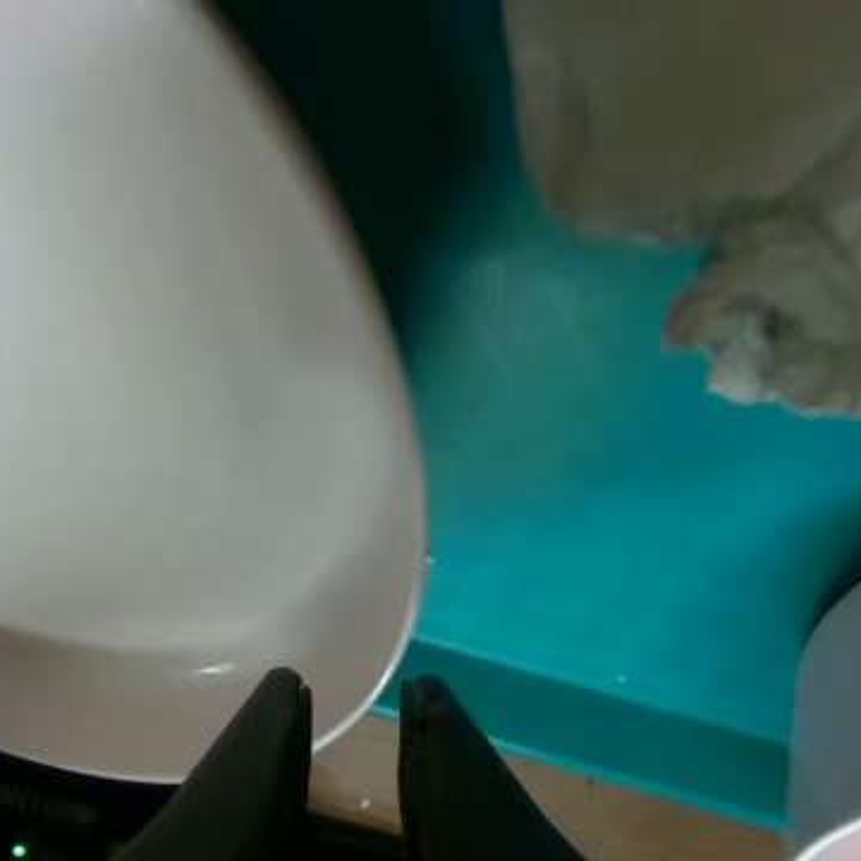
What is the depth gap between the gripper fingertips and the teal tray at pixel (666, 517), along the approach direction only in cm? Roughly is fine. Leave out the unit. 5
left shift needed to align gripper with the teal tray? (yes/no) No.
